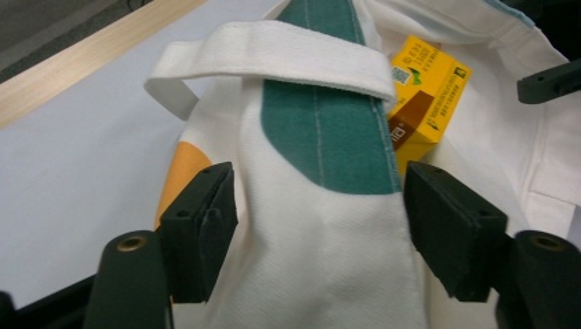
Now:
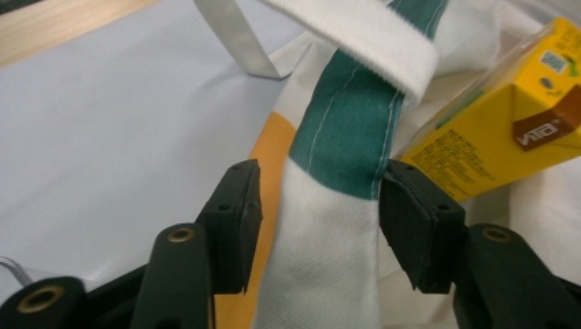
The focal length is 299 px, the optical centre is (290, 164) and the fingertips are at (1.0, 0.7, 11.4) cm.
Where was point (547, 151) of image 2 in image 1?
[408, 148]
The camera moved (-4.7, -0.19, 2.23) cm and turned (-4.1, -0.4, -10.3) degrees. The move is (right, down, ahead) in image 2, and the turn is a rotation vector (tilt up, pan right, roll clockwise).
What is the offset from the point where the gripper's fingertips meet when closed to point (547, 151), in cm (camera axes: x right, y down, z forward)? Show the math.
Same point in image 1: (408, 148)
Lens distortion: small
With the camera's turn undone = (408, 148) rotated by (4.1, 0.4, 10.3) degrees = (414, 148)
Shift in x = 414 - 547 = -133 px
Pixels from centre = 414 - 290 = 124 px
Depth = (focal length * move right - pixels from centre * move ahead) / shift = (299 * (-4.7) - 124 * 2.23) / (-133) = (-1405.3 - 276.52) / (-133) = -1681.82 / (-133) = 12.6 cm
Right of the camera = (x - centre x) * depth / focal length = (547 - 290) * 12.6 / 299 = 10.8 cm
Down from the camera = (y - centre y) * depth / focal length = (151 - 164) * 12.6 / 299 = -0.5 cm
Offset = (right, down, depth) - fingertips = (10.8, -0.5, 12.6) - (1.0, 0.7, 11.4) = (9.8, -1.2, 1.2) cm
Would the fingertips close on that exact spot? no
